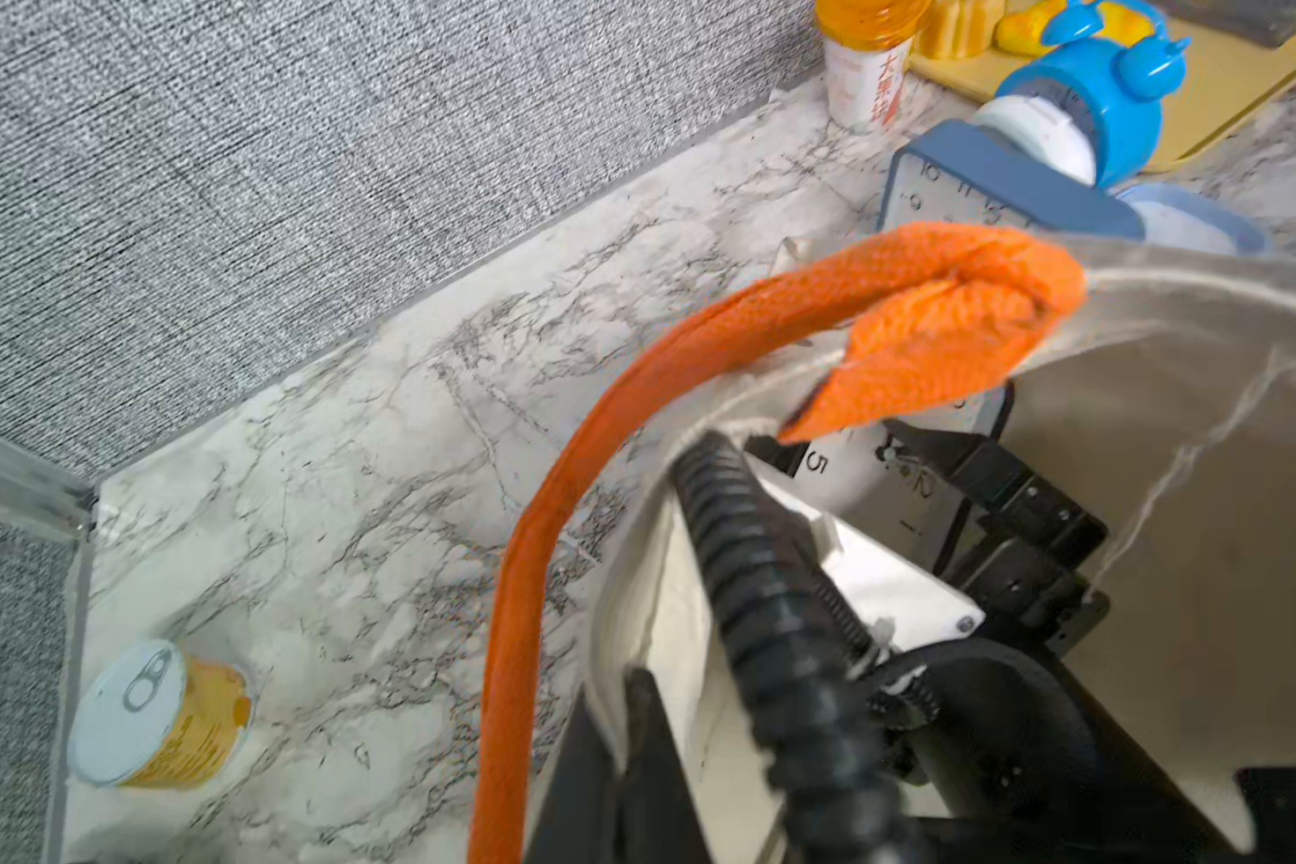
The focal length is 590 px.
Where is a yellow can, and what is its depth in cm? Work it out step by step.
Position in the image: (161, 724)
Endpoints: (85, 695), (233, 753)
Apparent size = √((233 - 85)² + (753 - 695)²) = 159 px
Actual size ≈ 9.5 cm
Depth = focal length · actual size / apparent size = 590 · 9.5 / 159 = 35.3 cm
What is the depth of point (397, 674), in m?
0.389
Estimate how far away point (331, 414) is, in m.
0.525
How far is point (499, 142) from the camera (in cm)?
56.2
